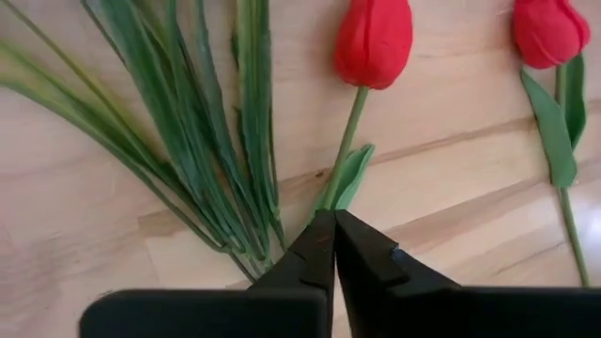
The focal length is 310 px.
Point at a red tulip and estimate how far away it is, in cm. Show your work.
Pixel: (374, 40)
Endpoints: (336, 44), (410, 44)
Apparent size = 410 − 336 = 74 px
Actual size ≈ 3.3 cm
Distance = focal length × actual size / apparent size = 310 × 3.3 / 74 = 13.8 cm
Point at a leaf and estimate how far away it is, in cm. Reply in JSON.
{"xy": [547, 111], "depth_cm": 20.8}
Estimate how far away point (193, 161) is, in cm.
13.6
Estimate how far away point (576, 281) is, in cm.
30.0
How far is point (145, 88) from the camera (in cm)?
12.2
